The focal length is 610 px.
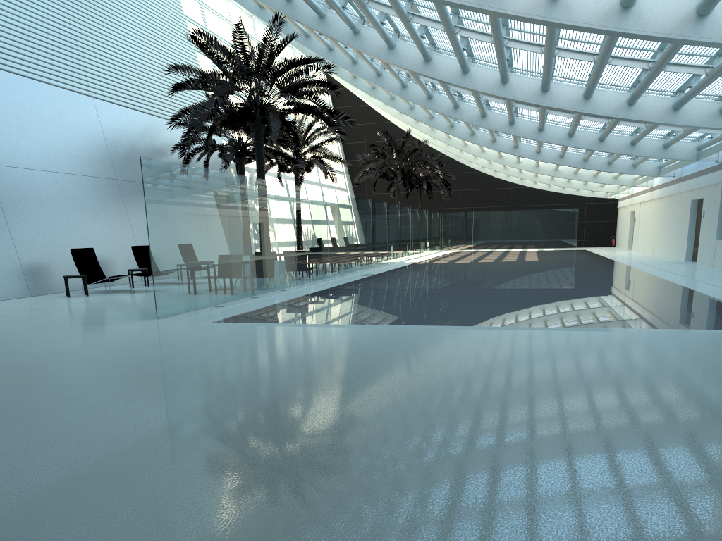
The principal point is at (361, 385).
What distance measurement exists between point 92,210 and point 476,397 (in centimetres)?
1673

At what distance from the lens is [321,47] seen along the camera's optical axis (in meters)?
21.0

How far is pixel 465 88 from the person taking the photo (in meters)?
14.7

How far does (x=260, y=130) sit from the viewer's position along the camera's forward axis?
1666 centimetres

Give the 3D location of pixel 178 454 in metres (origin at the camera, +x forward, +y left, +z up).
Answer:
(3.95, 1.17, -0.45)

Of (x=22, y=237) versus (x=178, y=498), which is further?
(x=22, y=237)

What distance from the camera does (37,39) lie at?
684 inches

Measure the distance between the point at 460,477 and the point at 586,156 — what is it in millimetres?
24009

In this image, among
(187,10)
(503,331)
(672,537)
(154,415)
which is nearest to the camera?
(672,537)

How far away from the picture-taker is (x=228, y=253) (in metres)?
12.9

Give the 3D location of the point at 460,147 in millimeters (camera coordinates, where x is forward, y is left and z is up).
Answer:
(32027, -5161, 12370)

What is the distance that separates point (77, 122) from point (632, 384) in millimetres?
18563

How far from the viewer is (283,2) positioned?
15221 mm

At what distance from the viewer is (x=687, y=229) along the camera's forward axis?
2331cm

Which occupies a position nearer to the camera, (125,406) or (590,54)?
(125,406)

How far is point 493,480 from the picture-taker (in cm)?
341

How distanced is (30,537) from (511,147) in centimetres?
2649

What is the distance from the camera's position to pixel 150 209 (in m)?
10.2

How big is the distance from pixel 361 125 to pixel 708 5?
133ft

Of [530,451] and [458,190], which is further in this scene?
[458,190]

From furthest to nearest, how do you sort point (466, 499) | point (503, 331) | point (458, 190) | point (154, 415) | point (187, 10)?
point (458, 190)
point (187, 10)
point (503, 331)
point (154, 415)
point (466, 499)

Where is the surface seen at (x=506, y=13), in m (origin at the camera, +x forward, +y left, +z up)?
(8.63, -2.04, 5.21)

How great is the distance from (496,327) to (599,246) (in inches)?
1504
